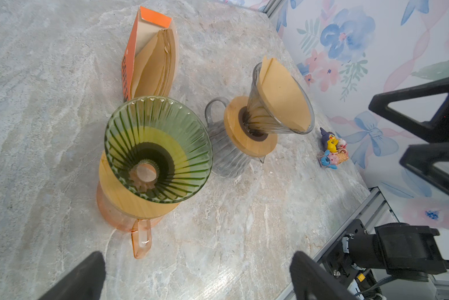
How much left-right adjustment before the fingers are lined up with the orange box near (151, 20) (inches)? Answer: left: 2.8
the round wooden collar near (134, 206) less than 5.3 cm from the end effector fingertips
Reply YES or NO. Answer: NO
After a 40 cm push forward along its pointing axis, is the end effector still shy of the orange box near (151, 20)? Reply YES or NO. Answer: NO
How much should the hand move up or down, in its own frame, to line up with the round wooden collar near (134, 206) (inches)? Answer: down: 1.9
